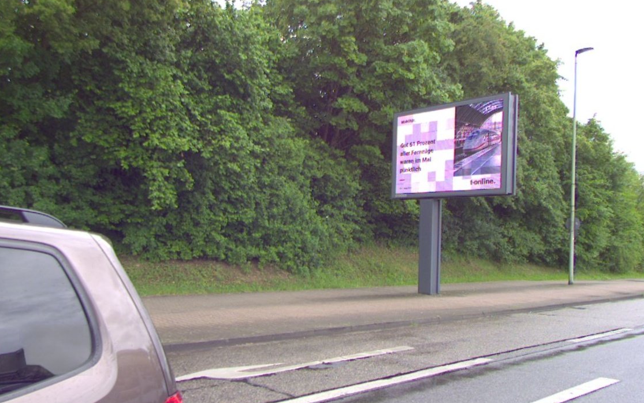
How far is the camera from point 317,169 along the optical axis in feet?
80.4

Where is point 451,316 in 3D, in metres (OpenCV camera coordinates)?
(2.92, 2.54, 13.52)

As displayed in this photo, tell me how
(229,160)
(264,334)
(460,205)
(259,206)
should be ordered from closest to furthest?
1. (264,334)
2. (229,160)
3. (259,206)
4. (460,205)

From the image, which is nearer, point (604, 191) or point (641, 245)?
point (604, 191)

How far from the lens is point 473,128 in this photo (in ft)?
59.1

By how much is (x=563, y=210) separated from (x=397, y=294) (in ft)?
65.8

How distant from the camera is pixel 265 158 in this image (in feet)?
65.7

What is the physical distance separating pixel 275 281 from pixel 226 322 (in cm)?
869

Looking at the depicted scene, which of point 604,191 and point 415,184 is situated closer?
point 415,184

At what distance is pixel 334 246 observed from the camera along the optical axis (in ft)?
79.0

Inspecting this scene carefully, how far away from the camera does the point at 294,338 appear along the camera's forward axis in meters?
9.83

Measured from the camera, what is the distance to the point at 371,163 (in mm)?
28407

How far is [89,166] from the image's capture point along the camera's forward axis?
14603 millimetres

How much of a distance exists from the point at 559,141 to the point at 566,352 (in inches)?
1113

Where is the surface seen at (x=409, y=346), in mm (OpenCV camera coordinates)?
(1386, 2226, 9298)

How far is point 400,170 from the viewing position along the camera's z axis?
19504mm

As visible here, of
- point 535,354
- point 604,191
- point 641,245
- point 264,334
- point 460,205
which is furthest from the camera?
point 641,245

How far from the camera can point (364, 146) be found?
74.9 feet

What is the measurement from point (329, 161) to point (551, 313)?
9643 millimetres

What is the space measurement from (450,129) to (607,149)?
2632 centimetres

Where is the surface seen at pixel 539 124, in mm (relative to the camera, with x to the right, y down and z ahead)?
(10936, -3677, 31547)

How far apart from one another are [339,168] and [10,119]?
12.2 m

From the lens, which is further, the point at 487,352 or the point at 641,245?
the point at 641,245
